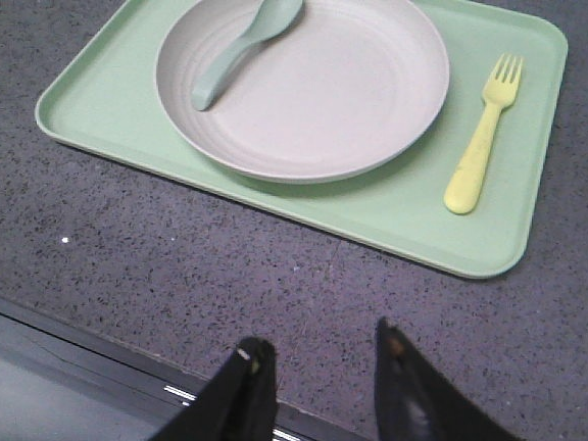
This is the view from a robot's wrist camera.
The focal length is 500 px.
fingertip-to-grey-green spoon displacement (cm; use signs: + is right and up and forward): [-4.5, 9.0, 37.3]
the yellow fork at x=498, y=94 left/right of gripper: right
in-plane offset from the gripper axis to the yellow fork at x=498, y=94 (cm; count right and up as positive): [14.2, 3.3]
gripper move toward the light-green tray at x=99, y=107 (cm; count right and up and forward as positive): [-17.6, 2.3, 31.5]
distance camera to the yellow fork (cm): 40.3
